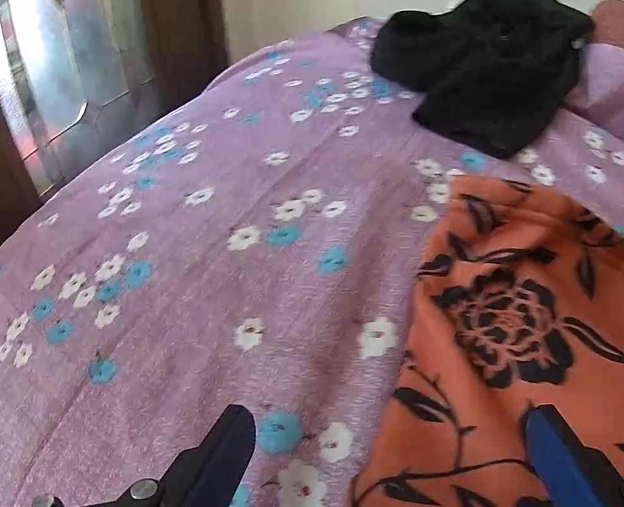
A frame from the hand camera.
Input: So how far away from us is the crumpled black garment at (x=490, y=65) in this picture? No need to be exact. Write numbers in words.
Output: thirty-five centimetres
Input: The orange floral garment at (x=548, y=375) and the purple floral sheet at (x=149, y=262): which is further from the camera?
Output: the purple floral sheet
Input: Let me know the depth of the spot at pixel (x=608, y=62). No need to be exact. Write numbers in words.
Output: thirty-three centimetres
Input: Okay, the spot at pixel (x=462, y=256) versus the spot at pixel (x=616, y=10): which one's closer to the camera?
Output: the spot at pixel (x=462, y=256)
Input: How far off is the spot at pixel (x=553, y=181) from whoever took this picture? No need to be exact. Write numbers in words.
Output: thirty centimetres
